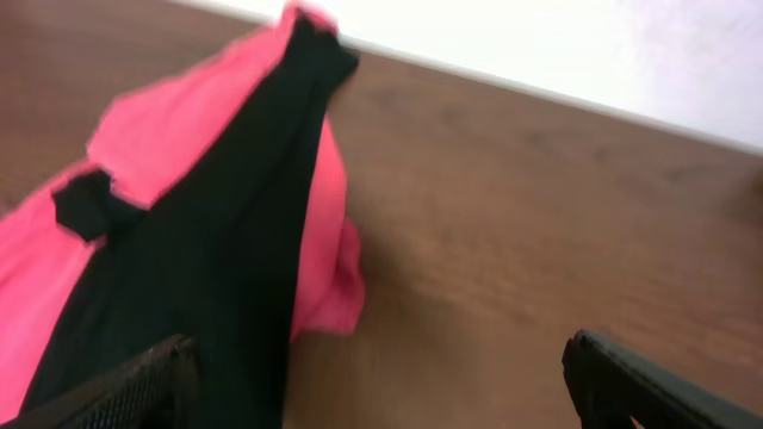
- Work out how far the gripper fingertips are from the black garment at (192,274). Use cm. Format: JSON
- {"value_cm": 23.5}
